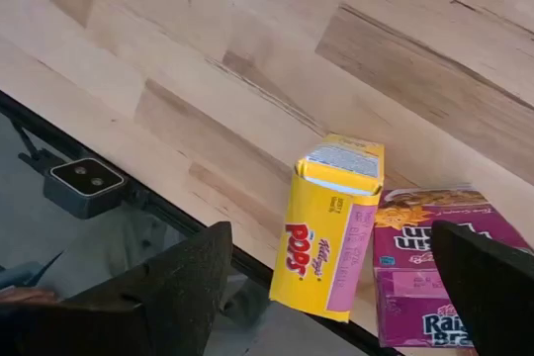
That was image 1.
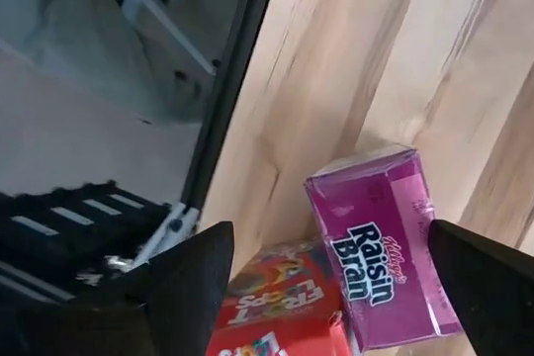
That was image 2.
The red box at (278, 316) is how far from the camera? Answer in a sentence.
The red box at (278, 316) sits about 5 in away.
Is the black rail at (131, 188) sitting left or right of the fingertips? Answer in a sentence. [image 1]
That's left.
